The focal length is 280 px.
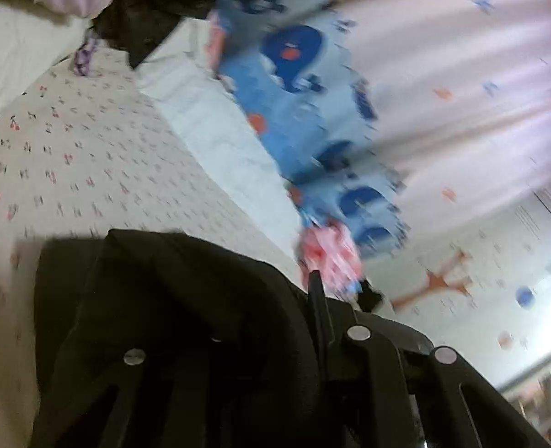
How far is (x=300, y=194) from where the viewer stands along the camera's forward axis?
1232 millimetres

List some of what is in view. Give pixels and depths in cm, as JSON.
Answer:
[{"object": "blue patterned blanket", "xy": [312, 97], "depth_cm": 99.0}, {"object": "pale folded quilt", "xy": [215, 134], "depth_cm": 72.9}, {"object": "bed", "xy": [59, 161], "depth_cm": 26.0}]

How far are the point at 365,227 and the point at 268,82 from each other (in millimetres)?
970

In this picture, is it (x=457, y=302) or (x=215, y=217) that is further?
(x=457, y=302)

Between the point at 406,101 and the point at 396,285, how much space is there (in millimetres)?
1302

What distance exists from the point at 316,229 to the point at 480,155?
3.397ft

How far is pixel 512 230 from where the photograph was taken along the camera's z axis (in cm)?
154.1

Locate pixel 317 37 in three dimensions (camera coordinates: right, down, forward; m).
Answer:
(0.136, -0.641, 0.808)

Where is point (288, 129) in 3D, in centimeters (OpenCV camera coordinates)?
(5.1, -37.5, 107.9)

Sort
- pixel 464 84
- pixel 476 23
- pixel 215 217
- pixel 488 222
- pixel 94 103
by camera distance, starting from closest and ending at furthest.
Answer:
pixel 94 103
pixel 215 217
pixel 476 23
pixel 464 84
pixel 488 222

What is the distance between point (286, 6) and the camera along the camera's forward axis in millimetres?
738

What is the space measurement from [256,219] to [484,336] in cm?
167.4

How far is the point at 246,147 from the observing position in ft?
2.968

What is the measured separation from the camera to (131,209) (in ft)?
1.236

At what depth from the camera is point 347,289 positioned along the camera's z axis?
1.320 metres

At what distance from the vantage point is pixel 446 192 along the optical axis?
4.566 ft

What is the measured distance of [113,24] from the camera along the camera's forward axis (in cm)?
33.9

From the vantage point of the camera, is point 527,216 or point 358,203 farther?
point 527,216
